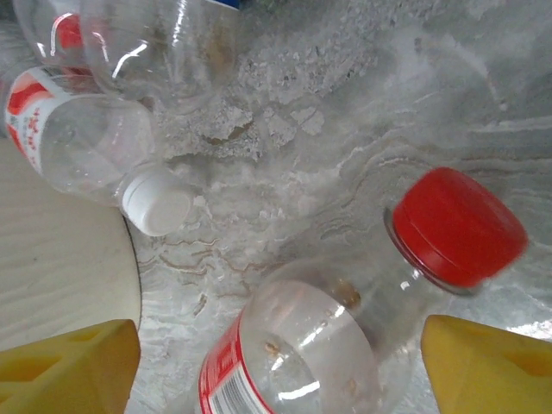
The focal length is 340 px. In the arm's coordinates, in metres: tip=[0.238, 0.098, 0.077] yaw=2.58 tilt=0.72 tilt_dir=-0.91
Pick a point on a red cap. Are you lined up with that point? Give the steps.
Red cap: at (461, 232)
Spot straight below the gripper: (366, 272)
Gap right in the picture ≈ 0.037 m
Gap up in the picture ≈ 0.028 m
Picture right, in the arm's axes = (cos(yaw), sin(yaw)) = (cos(2.58), sin(2.58)) = (-0.846, 0.533)
Picture up, in the arm's axes = (-sin(yaw), cos(yaw)) = (-0.533, -0.846)
Move = gap right × picture right + gap up × picture up = 0.037 × (-0.846, 0.533) + 0.028 × (-0.533, -0.846) = (-0.046, -0.004) m
New position = tip + move = (0.238, 0.098) + (-0.046, -0.004) = (0.192, 0.094) m
Length of the move = √((-0.046)² + (-0.004)²) = 0.046 m
Lined up (within 0.02 m)? 0.046 ≥ 0.02, so no
